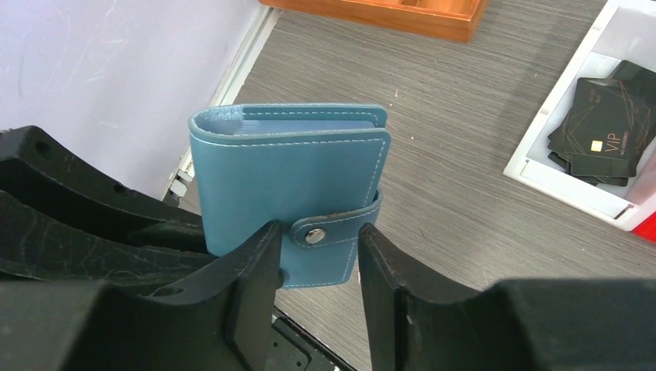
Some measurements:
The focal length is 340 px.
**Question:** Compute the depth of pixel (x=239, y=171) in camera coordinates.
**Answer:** 120 millimetres

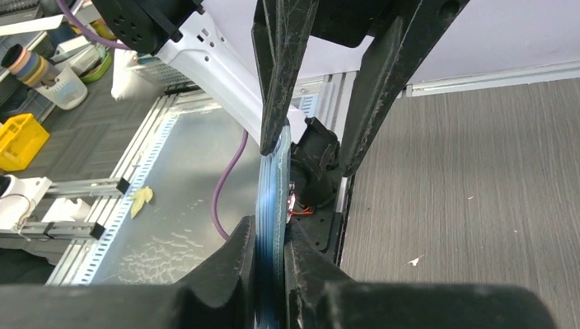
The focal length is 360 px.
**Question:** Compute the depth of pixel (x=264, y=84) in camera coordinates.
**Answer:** 185 millimetres

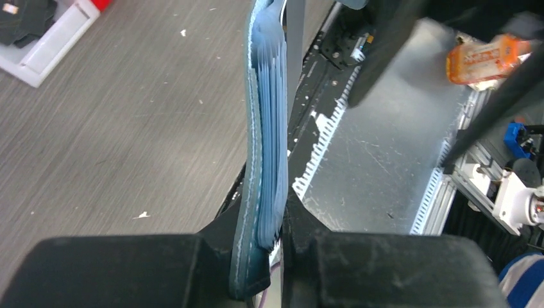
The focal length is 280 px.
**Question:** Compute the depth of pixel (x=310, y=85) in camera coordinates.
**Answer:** 535 millimetres

